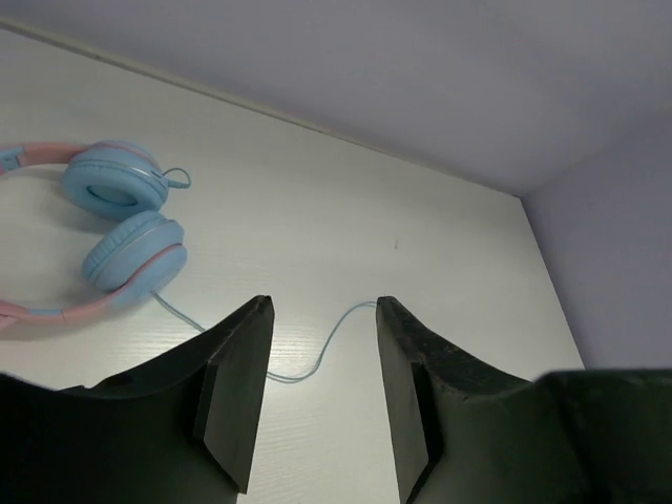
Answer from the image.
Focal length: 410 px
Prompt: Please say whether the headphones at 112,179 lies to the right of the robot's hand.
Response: no

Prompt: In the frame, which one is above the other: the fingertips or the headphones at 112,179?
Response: the headphones at 112,179

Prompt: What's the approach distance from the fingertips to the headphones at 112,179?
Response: 19.8 cm

